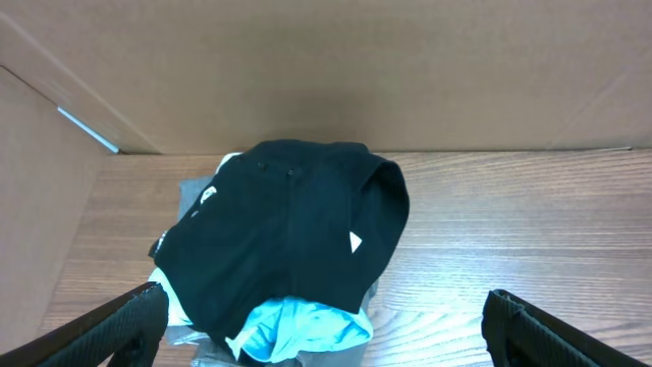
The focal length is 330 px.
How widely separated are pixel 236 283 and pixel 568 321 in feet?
1.42

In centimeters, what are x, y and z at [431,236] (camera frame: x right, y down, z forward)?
(15.8, 7.7, 49.8)

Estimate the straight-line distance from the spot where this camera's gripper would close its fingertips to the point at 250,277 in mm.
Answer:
213

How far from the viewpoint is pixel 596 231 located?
0.47 metres

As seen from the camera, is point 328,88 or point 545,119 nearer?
point 328,88

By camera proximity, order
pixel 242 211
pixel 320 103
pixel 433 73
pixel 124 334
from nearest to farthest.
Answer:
pixel 124 334 → pixel 242 211 → pixel 433 73 → pixel 320 103

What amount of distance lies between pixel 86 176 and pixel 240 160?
1.247ft

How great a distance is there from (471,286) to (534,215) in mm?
150

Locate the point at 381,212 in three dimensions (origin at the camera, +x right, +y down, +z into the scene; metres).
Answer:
(0.058, 0.029, 0.349)

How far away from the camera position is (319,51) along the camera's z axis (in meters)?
0.37

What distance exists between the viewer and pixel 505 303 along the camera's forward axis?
0.09 metres

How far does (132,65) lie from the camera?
15.61 inches

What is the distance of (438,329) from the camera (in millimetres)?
443

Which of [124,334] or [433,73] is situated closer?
[124,334]

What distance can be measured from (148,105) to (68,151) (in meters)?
0.19

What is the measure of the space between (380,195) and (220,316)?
0.19 metres

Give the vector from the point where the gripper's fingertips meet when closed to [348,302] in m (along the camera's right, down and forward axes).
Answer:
(0.021, 0.074, 0.207)

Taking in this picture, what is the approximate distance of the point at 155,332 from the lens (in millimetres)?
89

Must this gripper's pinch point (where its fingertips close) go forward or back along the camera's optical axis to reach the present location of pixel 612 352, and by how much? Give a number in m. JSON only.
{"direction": "back", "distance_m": 0.035}

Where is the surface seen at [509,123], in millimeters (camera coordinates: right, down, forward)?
(268, -89, 481)

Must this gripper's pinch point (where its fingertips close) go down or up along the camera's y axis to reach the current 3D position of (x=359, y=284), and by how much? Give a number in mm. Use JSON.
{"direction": "down", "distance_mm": 62}

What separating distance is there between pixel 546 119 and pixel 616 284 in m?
0.24

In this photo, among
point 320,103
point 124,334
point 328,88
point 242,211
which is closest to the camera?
point 124,334

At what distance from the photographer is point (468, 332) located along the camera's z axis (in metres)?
0.44

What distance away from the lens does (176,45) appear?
363 mm

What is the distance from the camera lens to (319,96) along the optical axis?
0.44 meters

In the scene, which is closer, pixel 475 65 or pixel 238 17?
pixel 238 17
